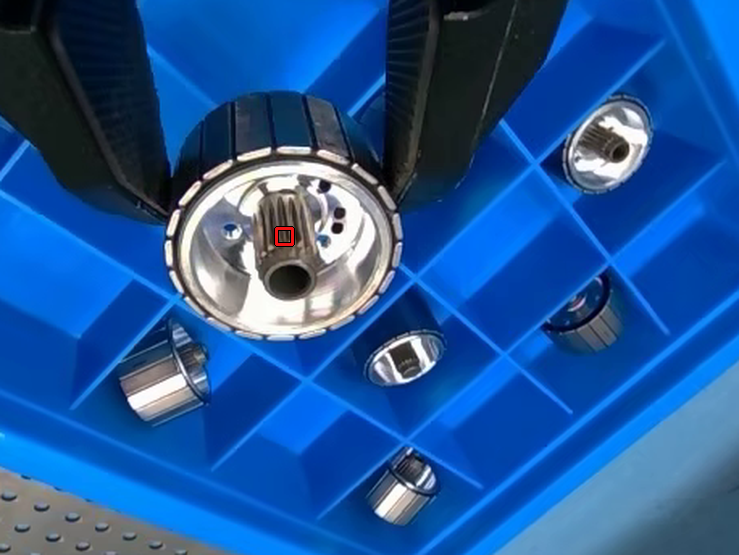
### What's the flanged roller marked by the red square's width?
Maybe 0.036 metres.

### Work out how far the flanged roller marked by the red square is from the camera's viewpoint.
0.096 metres or so.

